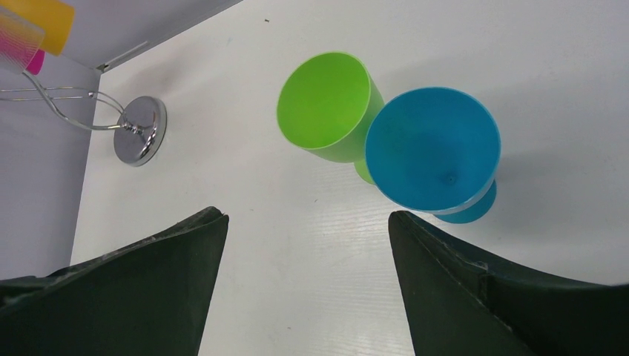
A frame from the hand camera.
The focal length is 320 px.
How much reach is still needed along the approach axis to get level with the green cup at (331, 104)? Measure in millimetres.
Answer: Ignoring sideways offset, the green cup at (331, 104) is ahead of the fingertips along the approach axis by 161 millimetres.
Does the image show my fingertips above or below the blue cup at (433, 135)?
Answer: In the image, the fingertips are below the blue cup at (433, 135).
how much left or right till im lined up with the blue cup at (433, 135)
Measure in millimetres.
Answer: The lateral shift required before the jaws line up with the blue cup at (433, 135) is 101 millimetres to the right.
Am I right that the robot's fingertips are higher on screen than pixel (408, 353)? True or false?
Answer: True.
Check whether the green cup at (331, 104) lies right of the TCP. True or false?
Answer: true
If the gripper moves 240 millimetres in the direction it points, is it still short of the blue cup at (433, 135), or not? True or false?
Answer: false
